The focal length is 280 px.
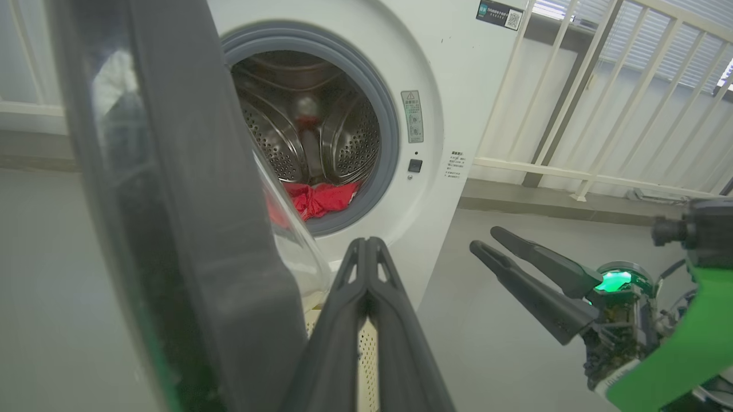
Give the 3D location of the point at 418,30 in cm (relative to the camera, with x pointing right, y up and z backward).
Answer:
(6.8, 25.1, -36.0)

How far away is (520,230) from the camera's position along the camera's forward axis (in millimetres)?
1358

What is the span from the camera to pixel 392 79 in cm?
40.3

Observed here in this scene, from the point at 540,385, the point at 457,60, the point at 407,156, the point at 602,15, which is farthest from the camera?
the point at 602,15

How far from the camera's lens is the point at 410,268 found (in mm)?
580

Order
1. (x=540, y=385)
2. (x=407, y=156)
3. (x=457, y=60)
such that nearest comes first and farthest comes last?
1. (x=457, y=60)
2. (x=407, y=156)
3. (x=540, y=385)

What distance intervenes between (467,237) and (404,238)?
78.0 cm

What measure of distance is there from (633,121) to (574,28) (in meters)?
0.632

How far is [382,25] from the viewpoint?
0.363 metres

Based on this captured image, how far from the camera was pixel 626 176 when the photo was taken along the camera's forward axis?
5.435 ft

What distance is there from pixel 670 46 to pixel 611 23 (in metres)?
0.362

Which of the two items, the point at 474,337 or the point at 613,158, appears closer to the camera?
the point at 474,337

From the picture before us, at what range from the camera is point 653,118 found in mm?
1458

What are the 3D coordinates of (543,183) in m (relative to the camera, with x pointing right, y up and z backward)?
(1.137, 0.241, -1.781)

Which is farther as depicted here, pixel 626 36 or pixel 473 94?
pixel 626 36

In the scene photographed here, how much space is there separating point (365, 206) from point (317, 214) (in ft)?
0.331

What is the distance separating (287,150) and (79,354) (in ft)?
2.187

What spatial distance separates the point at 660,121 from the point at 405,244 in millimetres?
1943

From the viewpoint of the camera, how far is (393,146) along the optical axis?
45.4cm

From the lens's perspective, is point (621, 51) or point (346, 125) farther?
point (621, 51)

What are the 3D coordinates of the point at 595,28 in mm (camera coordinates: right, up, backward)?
(1081, 914, -1248)

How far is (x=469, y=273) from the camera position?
1019 millimetres

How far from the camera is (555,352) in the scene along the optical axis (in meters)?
0.765
